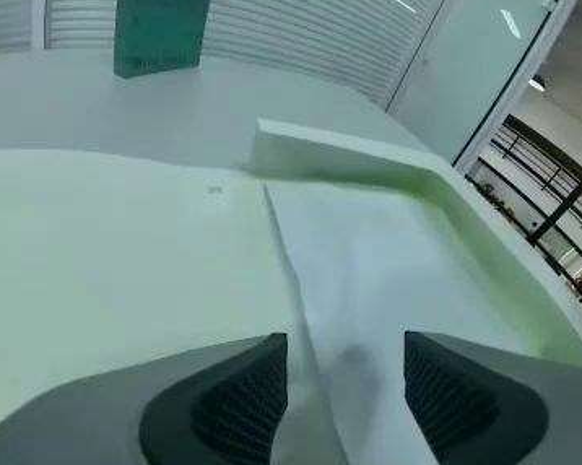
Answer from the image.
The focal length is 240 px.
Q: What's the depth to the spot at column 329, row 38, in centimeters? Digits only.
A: 59.6
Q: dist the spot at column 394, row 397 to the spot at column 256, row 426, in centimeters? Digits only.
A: 8.3
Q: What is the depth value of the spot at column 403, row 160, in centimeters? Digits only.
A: 22.4
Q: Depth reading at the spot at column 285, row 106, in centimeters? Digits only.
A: 39.6
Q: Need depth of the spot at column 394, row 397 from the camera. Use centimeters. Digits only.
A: 11.7
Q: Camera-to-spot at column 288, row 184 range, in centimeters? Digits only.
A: 23.3
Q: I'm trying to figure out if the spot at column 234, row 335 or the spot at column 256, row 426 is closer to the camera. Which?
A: spot at column 256, row 426
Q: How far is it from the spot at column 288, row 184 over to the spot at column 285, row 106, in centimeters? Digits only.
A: 23.5
